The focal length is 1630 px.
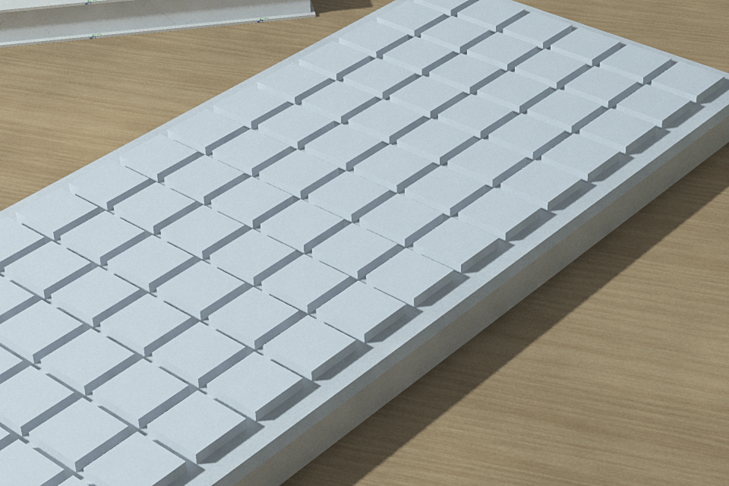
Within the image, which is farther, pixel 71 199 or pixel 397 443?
pixel 71 199

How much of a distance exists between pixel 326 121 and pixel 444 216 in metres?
0.06

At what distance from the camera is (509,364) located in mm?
414

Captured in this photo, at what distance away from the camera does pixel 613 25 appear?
0.57m

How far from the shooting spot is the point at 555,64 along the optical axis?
510mm

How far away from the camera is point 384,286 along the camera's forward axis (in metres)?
0.42

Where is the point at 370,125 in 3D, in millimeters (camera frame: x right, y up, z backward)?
(2, 35, -482)

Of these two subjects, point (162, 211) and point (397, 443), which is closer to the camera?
point (397, 443)

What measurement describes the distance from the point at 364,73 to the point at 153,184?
86 millimetres

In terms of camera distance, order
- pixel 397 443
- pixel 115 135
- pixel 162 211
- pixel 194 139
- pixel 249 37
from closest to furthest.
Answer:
pixel 397 443
pixel 162 211
pixel 194 139
pixel 115 135
pixel 249 37

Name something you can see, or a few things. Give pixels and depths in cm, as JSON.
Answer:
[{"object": "keyboard", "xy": [323, 238], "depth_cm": 43.7}]

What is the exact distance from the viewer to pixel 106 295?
41.5 cm

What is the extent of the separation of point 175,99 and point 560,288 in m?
0.16

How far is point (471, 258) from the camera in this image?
1.394 feet

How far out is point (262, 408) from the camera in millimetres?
377

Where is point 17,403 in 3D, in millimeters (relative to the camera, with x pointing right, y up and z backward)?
(-81, -37, -380)

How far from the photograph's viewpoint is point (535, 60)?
513 mm

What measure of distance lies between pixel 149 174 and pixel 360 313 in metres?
0.09
